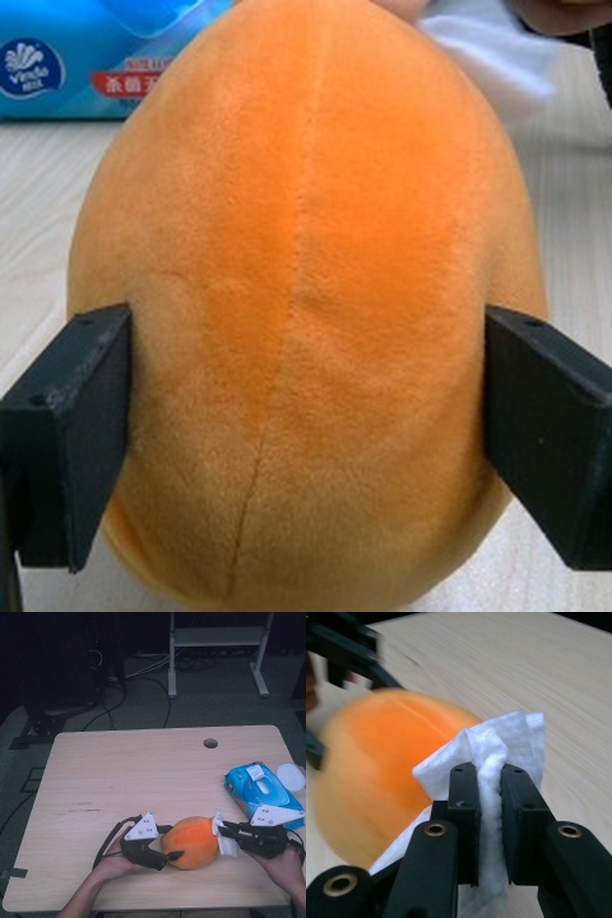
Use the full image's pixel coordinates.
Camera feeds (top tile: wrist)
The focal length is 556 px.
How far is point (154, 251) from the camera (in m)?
0.09
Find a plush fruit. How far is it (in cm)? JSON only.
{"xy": [296, 256], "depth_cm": 8.1}
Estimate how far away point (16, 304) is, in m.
0.21
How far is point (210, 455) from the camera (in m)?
0.08
